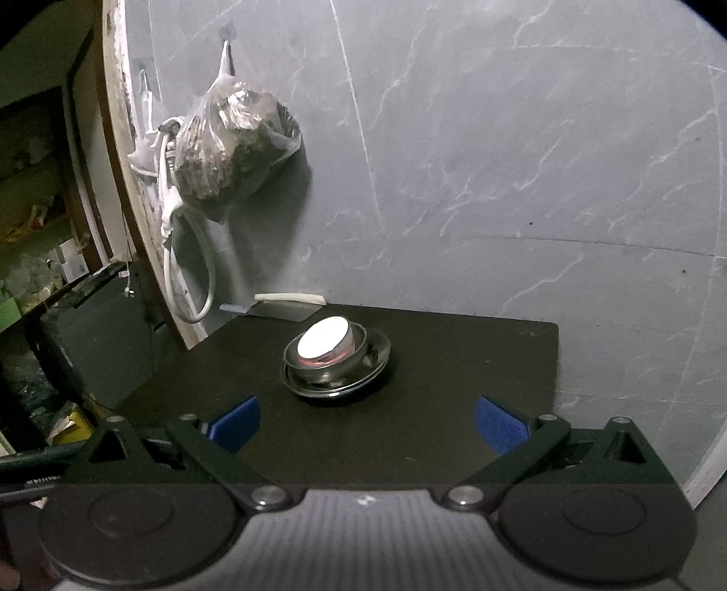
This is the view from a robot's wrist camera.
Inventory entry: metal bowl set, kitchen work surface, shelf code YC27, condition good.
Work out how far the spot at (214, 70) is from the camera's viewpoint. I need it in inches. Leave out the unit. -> 22.2
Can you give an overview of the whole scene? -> A dark tabletop stands against a grey wall with white marble-like veins, and a few nested metal dishes with a white-topped item sit on it. A filled clear plastic bag and a white hose hang on the wall at the left, near a doorway to a cluttered area. Two dark gripper fingers with blue pads reach in from the bottom.
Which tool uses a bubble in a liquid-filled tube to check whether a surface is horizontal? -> A spirit level
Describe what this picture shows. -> A gripper with blue-padded fingers faces a dark tabletop holding stacked metal dishes, next to a grey marble-patterned wall.
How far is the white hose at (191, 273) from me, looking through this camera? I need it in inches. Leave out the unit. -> 35.4
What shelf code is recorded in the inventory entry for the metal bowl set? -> The recorded shelf code is YC27.
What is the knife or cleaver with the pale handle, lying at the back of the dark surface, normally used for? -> It is normally used for cutting or chopping food.
